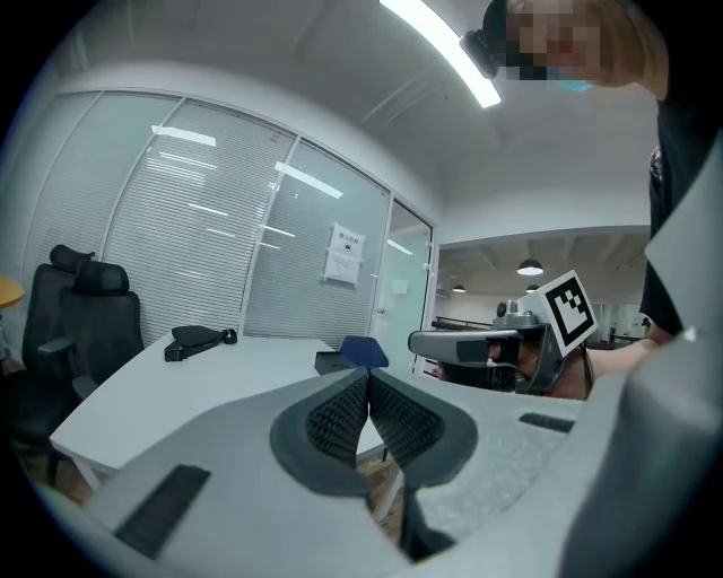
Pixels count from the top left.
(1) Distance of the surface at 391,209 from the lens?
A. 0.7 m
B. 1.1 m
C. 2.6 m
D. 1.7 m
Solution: D
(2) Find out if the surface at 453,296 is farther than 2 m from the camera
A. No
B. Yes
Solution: B
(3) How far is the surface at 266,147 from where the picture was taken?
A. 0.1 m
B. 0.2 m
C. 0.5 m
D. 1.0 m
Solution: D
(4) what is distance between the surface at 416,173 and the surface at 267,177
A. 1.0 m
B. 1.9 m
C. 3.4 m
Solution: B
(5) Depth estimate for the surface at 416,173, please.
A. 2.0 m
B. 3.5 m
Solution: A
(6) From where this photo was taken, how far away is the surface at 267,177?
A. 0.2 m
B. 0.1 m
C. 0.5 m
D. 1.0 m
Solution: D
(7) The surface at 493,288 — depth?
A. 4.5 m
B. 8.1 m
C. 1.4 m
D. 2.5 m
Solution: A
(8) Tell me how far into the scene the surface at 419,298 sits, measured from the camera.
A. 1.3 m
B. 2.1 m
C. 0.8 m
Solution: B
